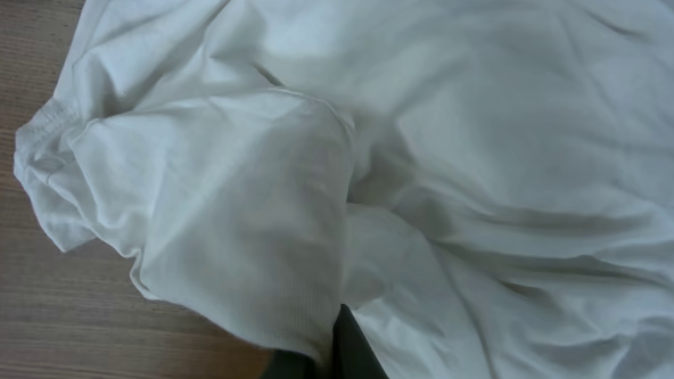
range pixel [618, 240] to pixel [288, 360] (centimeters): 25.5
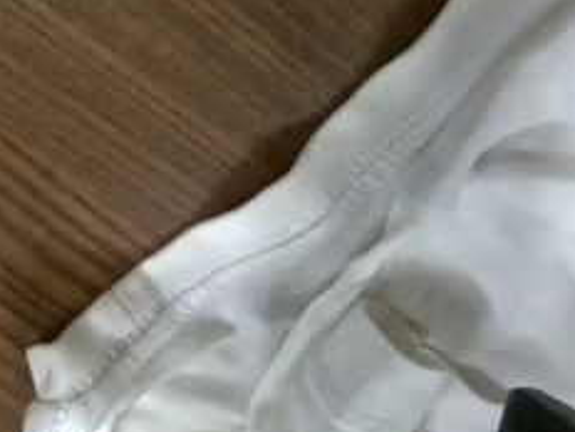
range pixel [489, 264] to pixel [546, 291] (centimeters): 1.3
